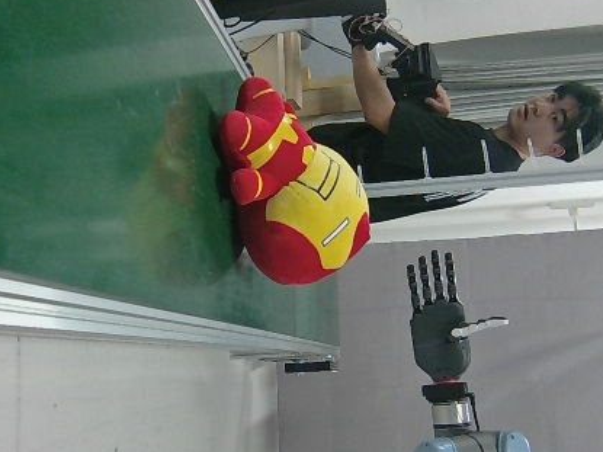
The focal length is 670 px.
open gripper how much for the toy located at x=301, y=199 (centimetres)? 10.3 centimetres or so.
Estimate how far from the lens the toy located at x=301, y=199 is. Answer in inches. About 23.0 inches.
